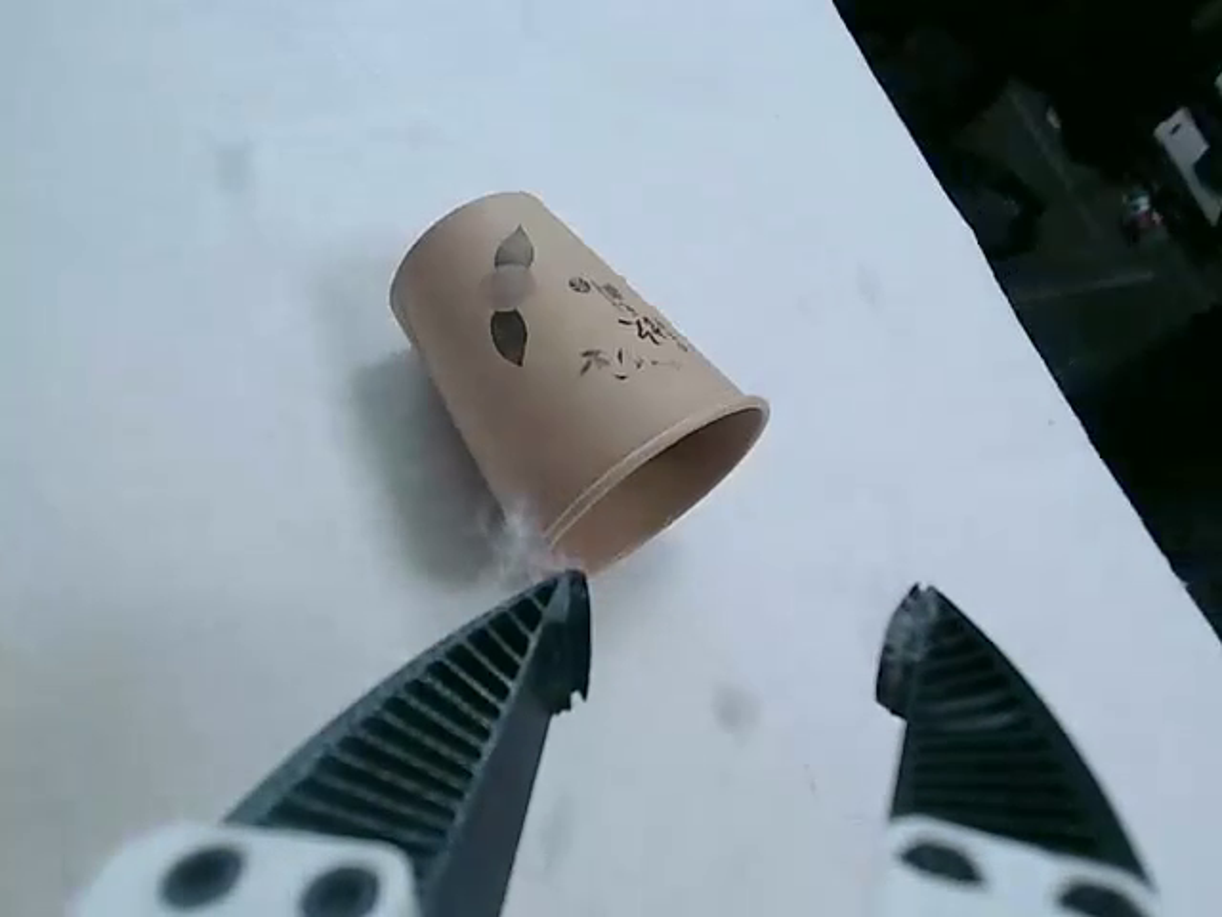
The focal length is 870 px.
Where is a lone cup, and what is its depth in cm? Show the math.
Location: (566, 373)
Endpoints: (476, 465), (631, 291)
Span in pixels = sqrt((631 - 476)**2 + (465 - 291)**2) = 233 px
Actual span ~ 5.4 cm
Depth = focal length * actual span / span in pixels = 870 * 5.4 / 233 = 20.2 cm
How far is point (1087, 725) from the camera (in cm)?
29.0
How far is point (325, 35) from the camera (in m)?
0.27
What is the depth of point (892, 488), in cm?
29.6
